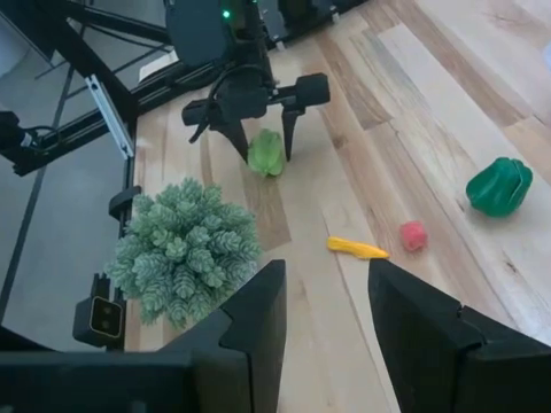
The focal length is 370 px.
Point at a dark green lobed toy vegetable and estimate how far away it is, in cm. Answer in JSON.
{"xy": [496, 188], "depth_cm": 33.5}
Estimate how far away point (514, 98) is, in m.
0.430
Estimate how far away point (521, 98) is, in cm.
42.7
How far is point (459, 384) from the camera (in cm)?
5.9
